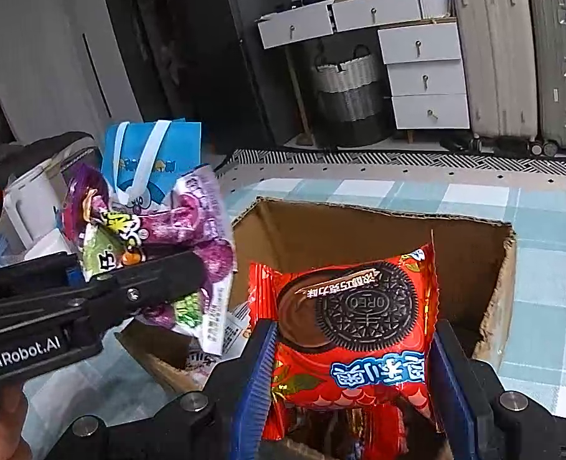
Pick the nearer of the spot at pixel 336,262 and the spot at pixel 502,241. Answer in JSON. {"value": "spot at pixel 502,241"}
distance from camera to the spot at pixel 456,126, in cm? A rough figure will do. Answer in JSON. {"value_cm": 151}
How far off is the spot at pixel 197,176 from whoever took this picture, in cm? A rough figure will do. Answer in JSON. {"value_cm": 19}
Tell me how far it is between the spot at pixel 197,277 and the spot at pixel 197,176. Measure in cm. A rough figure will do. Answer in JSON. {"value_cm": 5}
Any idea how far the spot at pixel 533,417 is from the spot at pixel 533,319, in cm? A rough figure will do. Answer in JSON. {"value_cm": 23}
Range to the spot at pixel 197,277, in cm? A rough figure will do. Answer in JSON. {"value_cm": 18}
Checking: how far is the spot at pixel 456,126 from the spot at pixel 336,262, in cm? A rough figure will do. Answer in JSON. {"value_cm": 150}
